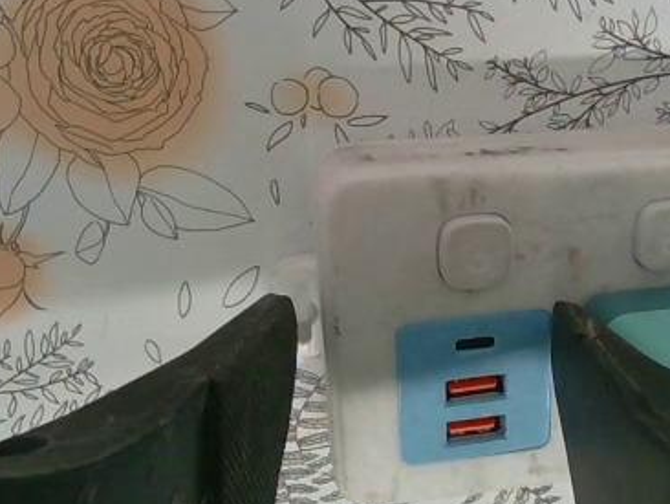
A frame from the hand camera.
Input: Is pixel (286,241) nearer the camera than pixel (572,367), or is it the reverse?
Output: Closer: pixel (572,367)
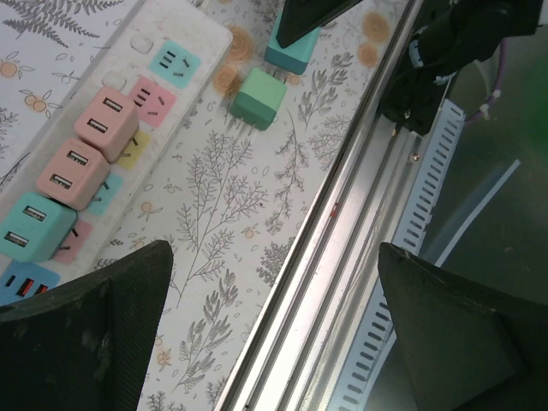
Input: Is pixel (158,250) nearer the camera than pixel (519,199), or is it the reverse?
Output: Closer: pixel (158,250)
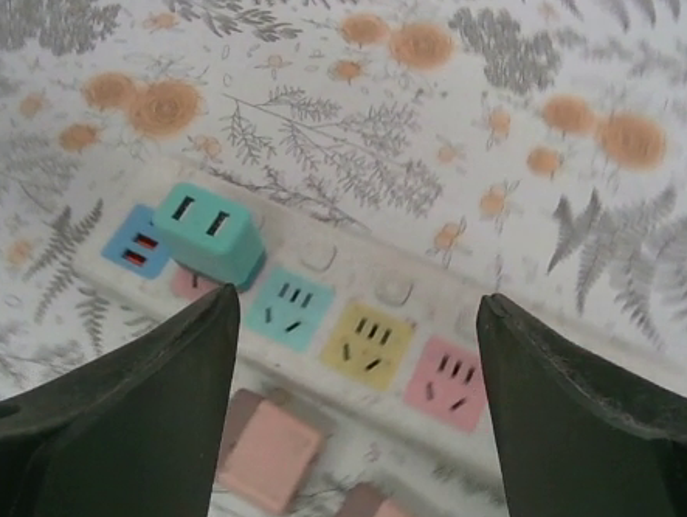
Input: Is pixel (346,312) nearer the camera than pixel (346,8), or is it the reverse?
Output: Closer: pixel (346,312)
